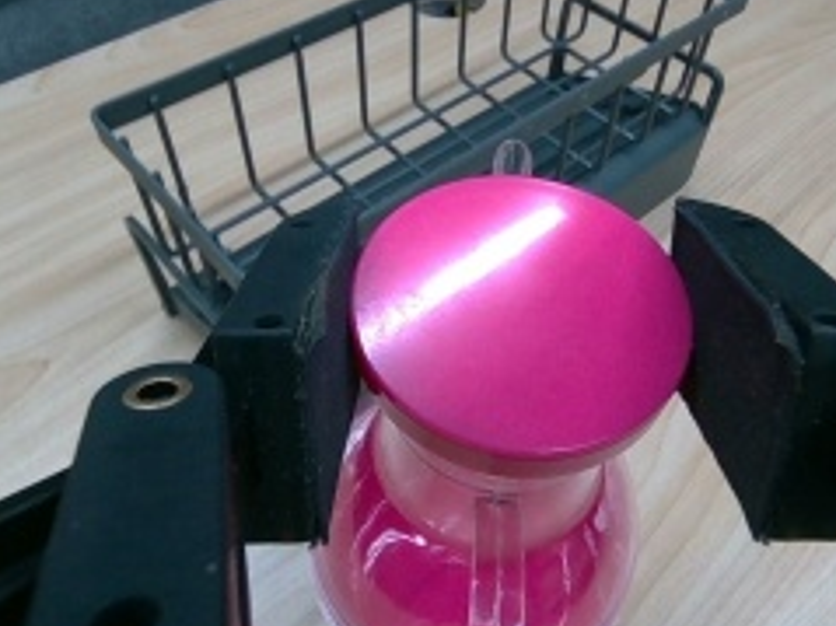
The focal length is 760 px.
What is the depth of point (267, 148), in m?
0.38
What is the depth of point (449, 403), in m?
0.08
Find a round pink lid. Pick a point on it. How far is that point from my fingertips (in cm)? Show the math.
Where the fingertips would meet: pixel (526, 272), depth ≈ 11.2 cm
Round pink lid: pixel (522, 306), depth ≈ 8.6 cm
Ahead = object depth - fingertip depth = 8.6 - 11.2 = -2.6 cm
Right of the fingertips ≈ -0.3 cm
Down from the fingertips ≈ 0.3 cm
Total distance = √(ahead² + right² + down²) = √((-2.6)² + (-0.3)² + 0.3²) = 2.6 cm
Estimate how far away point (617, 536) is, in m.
0.13
